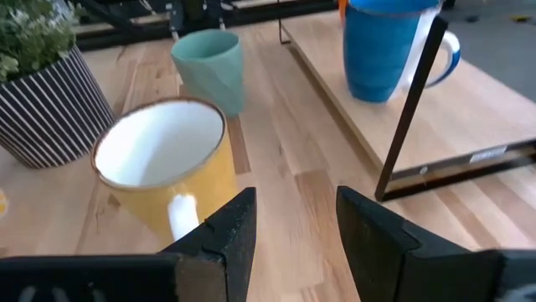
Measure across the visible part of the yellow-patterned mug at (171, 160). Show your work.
Actual size ≈ 8.7 cm
Opposite edges: (120, 201), (224, 119)
Apparent size = sqrt((224 - 120)^2 + (201 - 119)^2) = 132 px
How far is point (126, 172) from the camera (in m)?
0.202
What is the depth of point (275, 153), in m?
0.335
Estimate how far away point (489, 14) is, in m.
2.641
